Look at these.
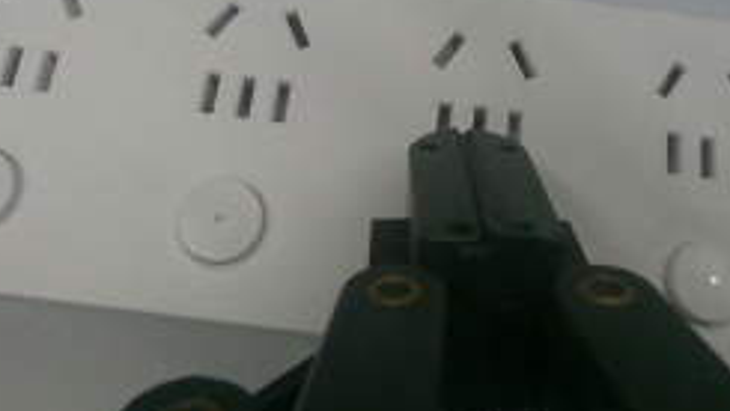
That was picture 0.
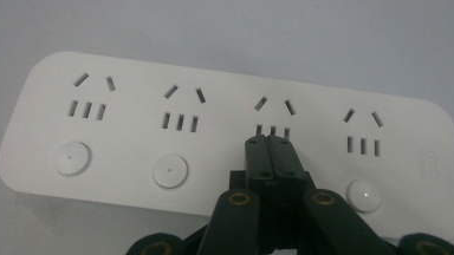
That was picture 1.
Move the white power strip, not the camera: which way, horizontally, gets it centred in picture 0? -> right
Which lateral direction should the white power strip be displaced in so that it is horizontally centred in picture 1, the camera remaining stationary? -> right
